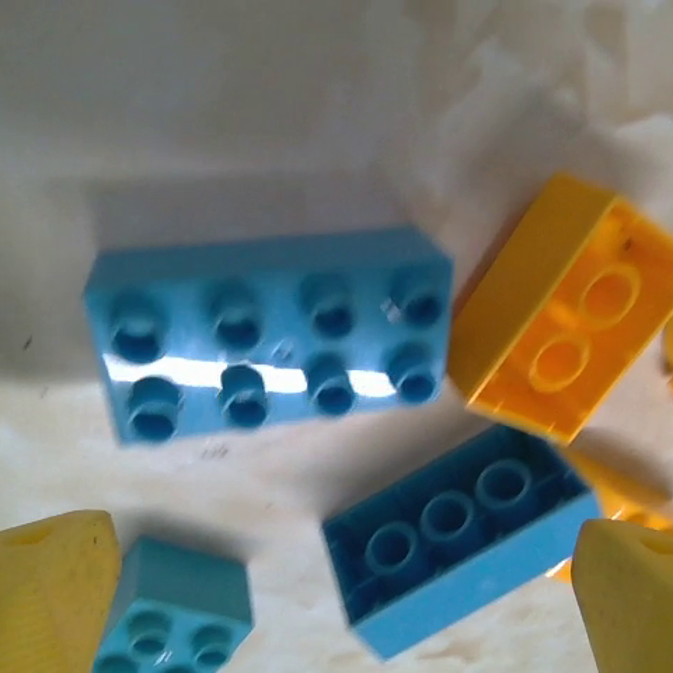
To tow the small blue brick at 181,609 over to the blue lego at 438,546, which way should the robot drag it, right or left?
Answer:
Right.
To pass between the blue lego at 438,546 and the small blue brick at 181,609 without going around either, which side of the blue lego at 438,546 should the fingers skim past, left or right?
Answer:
Left.
